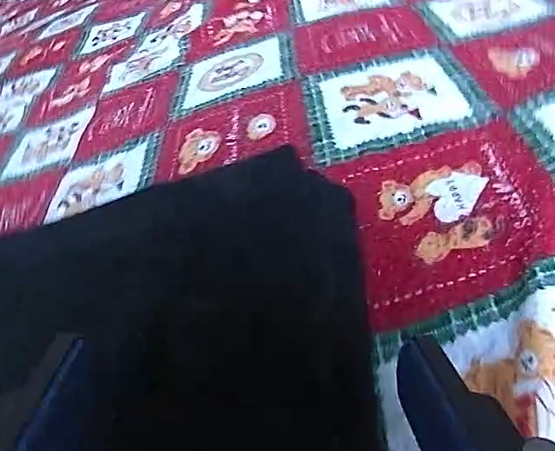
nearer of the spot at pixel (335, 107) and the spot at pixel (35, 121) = The spot at pixel (335, 107).
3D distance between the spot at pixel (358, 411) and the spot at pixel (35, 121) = 0.417 meters.
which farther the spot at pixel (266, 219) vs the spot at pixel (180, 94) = The spot at pixel (180, 94).
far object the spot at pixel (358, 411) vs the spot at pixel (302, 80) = The spot at pixel (302, 80).
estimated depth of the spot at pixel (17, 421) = 0.075 meters.
